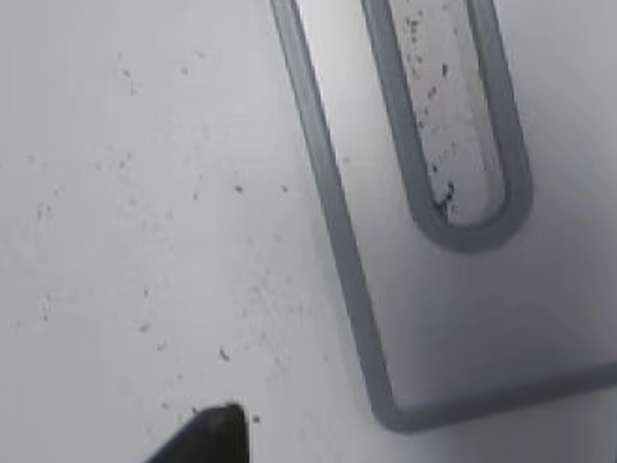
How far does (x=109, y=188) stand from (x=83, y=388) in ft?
0.234

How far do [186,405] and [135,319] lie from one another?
35 mm

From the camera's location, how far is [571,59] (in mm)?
289

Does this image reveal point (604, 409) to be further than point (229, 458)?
Yes

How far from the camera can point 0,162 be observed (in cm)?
32.1

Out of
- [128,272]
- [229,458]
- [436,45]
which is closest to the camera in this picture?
[229,458]

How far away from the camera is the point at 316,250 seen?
12.32 inches

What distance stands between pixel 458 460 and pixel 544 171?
106 mm

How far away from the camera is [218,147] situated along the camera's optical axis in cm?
31.1

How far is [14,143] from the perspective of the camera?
1.048ft

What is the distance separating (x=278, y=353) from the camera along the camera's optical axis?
32.1cm

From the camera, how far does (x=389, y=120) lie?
30.0cm

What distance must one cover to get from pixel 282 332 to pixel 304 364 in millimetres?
14

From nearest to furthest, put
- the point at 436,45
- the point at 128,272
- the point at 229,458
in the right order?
the point at 229,458
the point at 436,45
the point at 128,272

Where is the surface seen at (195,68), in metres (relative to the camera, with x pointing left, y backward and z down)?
(0.036, -0.307, -0.053)

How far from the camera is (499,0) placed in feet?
0.948

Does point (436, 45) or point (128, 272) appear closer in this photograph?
point (436, 45)

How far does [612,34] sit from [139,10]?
152 millimetres

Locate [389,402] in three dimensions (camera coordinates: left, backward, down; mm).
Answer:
(-28, -316, 59)

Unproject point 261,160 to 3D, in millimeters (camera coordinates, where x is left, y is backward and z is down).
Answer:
(15, -310, -24)

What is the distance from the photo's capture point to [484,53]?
29.2 cm

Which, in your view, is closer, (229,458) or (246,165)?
(229,458)

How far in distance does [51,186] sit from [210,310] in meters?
0.067
